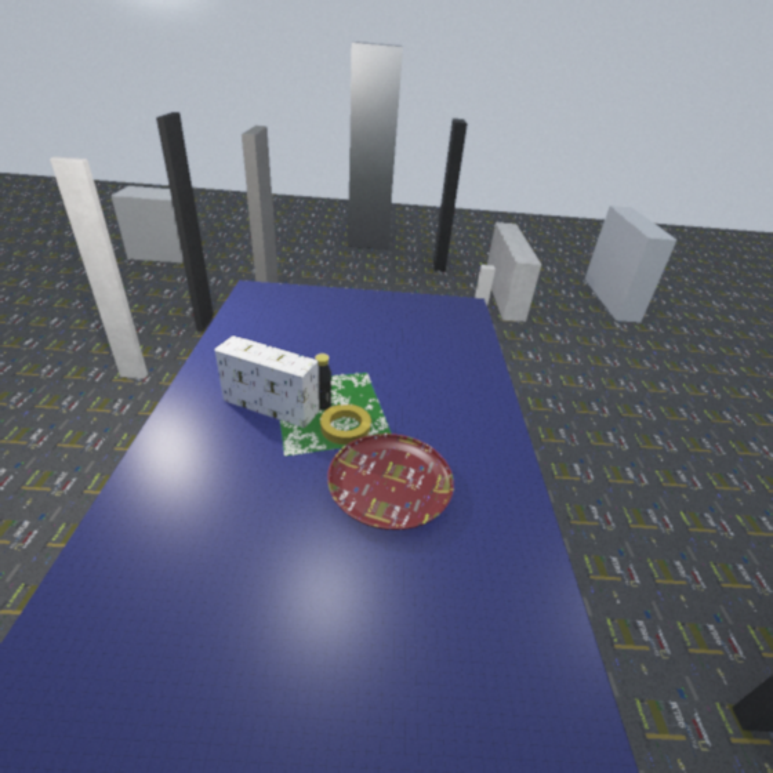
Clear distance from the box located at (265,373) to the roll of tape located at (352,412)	1.1 in
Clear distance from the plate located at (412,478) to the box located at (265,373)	4.9 in
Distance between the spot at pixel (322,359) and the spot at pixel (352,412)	5.8 in
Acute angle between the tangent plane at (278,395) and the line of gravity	0 degrees
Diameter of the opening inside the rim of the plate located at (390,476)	9.8 in
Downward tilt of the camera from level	36 degrees
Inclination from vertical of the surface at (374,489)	90 degrees
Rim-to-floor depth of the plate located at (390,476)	0.7 in
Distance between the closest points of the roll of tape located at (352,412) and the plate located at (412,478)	0.4 in
